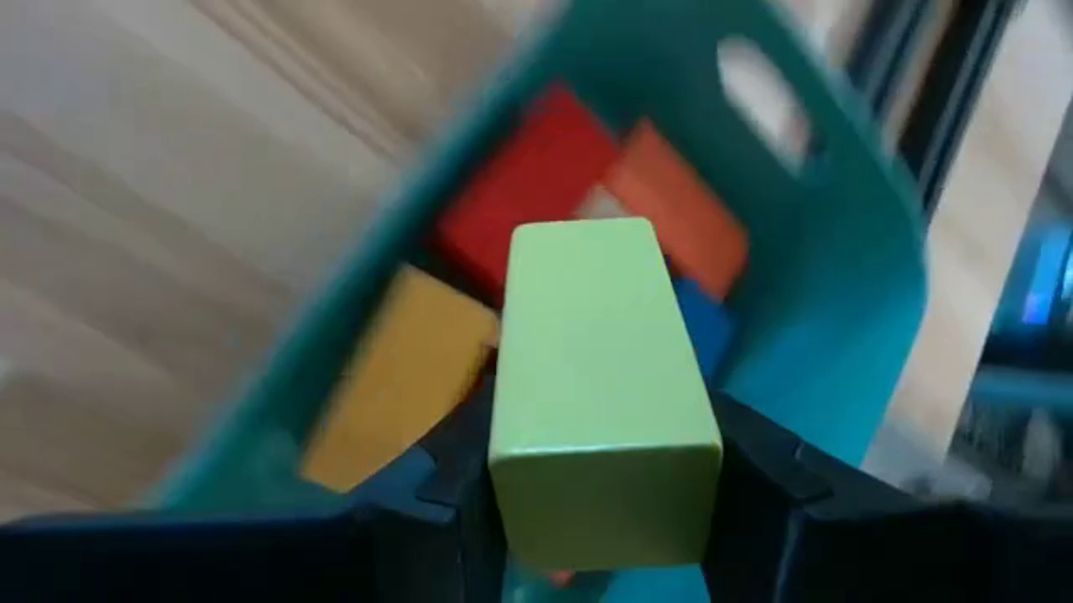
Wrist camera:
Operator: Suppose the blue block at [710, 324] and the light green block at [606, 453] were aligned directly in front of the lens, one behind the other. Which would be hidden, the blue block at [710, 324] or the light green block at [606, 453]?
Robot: The blue block.
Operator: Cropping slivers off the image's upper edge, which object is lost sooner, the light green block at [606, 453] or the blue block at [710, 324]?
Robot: The blue block.
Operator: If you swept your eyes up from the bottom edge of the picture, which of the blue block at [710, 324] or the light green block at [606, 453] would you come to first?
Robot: The light green block.
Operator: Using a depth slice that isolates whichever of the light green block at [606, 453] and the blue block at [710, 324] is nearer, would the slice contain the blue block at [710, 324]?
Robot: No.
